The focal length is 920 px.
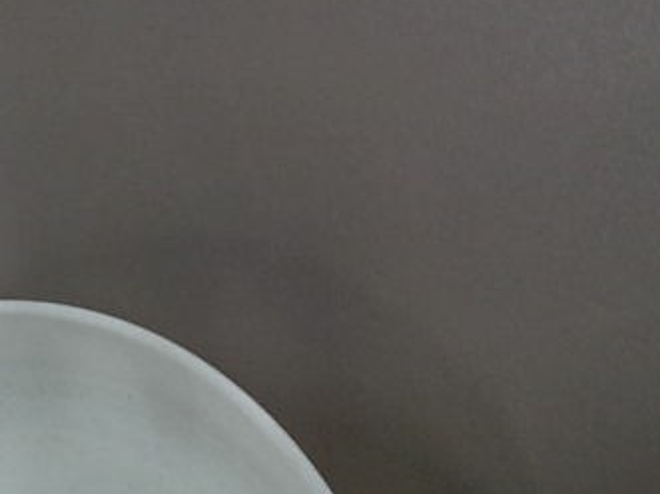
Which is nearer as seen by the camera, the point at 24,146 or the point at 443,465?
the point at 443,465

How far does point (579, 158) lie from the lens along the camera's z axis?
8.36 inches

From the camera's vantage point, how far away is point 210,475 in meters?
0.198

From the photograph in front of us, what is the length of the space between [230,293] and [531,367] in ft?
0.240

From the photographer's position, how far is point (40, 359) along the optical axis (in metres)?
0.209

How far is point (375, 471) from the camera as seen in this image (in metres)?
0.203

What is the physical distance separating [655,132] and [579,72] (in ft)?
0.073

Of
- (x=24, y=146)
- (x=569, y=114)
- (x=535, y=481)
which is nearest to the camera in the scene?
(x=535, y=481)

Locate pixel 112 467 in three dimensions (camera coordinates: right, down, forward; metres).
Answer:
(-0.050, 0.051, 0.209)

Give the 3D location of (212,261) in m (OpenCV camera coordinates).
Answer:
(-0.029, 0.004, 0.228)

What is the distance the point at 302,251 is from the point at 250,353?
0.027 meters

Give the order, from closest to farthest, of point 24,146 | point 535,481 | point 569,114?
point 535,481
point 569,114
point 24,146

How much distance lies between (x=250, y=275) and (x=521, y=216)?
65mm

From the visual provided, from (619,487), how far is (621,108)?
0.084m

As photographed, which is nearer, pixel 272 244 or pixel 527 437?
pixel 527 437

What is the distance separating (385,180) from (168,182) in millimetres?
57

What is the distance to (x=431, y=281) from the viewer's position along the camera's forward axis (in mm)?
213

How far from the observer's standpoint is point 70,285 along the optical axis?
0.236 metres

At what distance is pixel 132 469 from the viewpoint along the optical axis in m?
0.207

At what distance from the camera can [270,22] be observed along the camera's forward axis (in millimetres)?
243

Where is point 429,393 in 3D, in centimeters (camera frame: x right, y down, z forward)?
(2.2, 3.3, 20.5)

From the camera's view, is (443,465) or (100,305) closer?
(443,465)

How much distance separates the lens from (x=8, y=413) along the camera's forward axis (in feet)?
0.702
